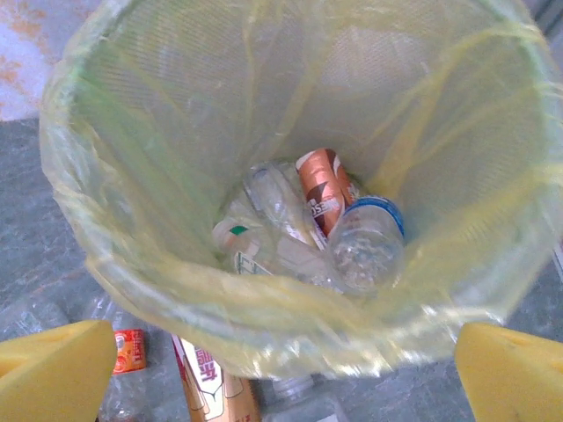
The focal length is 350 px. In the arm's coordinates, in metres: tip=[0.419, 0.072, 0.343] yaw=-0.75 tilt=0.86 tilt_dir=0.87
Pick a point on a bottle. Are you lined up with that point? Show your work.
Bottle: at (366, 250)
Going straight down, the gripper lands at: (292, 342)
Error right in the image: about 0.055 m
Error up in the image: about 0.073 m
Image right, in the arm's axes = (cos(yaw), sin(yaw)) = (cos(-0.75), sin(-0.75)) = (0.732, -0.682)
Image up, in the arm's axes = (-sin(yaw), cos(yaw)) = (0.682, 0.732)
Move = error right * image right + error up * image up = 0.055 * (0.732, -0.682) + 0.073 * (0.682, 0.732) = (0.090, 0.016) m
Goal = tip + move = (0.419, 0.072) + (0.090, 0.016) = (0.509, 0.088) m
Distance to move = sqrt(0.090^2 + 0.016^2) = 0.091 m
Lined up (within 0.02 m)? 0.091 >= 0.02, so no
